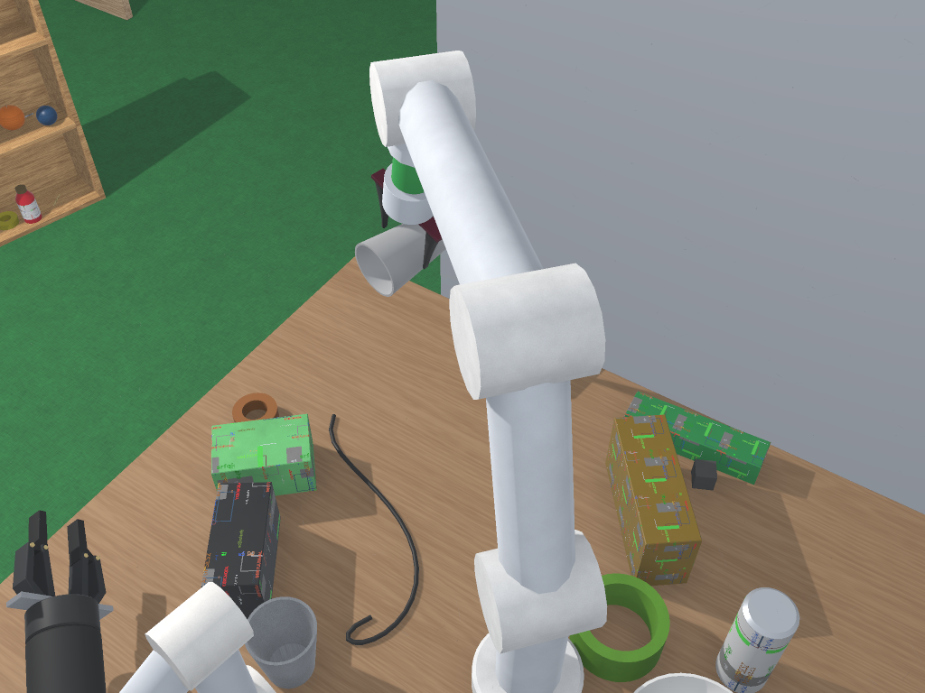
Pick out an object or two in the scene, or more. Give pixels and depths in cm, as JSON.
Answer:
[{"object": "can", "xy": [757, 640], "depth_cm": 88.3}]

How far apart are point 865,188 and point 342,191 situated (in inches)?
79.77

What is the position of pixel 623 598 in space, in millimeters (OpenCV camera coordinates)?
(176, 275, 1022)

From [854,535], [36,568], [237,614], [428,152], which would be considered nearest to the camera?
[237,614]

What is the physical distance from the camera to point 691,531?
994mm

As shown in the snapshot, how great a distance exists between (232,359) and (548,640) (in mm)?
1815

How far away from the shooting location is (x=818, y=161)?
1.18 metres

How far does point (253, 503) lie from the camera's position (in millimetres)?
1032

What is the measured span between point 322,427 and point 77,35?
3.04 m

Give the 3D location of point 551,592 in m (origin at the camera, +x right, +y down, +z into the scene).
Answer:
(0.075, 0.207, 0.786)

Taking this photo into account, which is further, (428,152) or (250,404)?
(250,404)

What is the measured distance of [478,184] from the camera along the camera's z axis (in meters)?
0.80

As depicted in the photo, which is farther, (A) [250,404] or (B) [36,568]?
(A) [250,404]

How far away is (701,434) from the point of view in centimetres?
115.1

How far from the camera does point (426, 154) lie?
857mm

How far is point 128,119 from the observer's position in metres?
3.23

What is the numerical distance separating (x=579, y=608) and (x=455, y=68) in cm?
54.1

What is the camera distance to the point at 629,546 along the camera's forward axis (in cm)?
106.0
